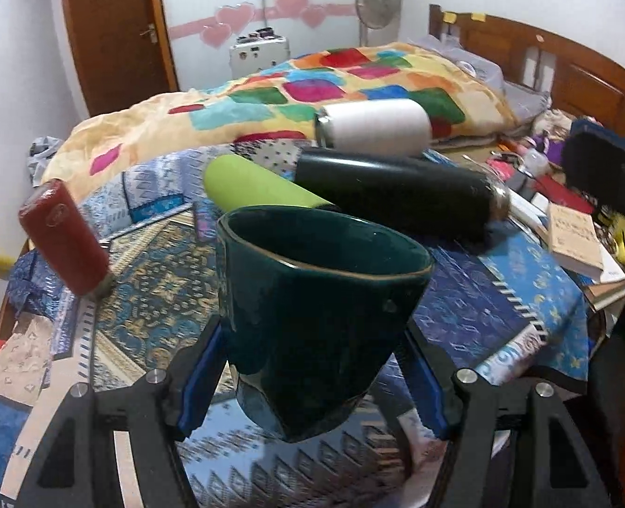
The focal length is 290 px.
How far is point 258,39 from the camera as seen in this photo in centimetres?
137.8

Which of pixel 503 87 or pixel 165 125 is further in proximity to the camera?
pixel 503 87

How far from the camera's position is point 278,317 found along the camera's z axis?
0.07m

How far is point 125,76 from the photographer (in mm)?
1717

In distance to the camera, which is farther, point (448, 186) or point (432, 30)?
point (432, 30)

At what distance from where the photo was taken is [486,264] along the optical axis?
22.5 centimetres

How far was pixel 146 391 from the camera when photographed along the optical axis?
6.3 centimetres

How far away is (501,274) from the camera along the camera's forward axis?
215mm

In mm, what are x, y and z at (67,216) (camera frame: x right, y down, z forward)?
(-210, -30, 178)

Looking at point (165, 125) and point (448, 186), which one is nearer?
point (448, 186)

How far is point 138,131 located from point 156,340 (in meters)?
0.53

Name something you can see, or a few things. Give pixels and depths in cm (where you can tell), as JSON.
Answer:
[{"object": "patterned table cloth", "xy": [158, 289], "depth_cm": 23.8}, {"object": "white bottle", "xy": [373, 128], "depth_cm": 29.6}, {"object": "red bottle", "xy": [64, 238]}, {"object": "black bottle", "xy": [401, 196], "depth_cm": 23.4}, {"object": "green bottle", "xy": [261, 186], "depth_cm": 23.1}, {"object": "dark teal ceramic cup", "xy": [312, 331], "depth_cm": 7.1}]

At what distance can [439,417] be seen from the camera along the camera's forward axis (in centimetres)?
6.2

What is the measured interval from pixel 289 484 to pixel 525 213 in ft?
2.01

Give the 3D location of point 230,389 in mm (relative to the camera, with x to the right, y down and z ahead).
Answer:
(-54, 90, 171)

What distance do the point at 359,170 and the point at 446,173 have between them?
7.7 centimetres

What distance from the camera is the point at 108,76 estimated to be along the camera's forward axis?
5.374 feet

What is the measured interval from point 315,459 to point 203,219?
0.865ft
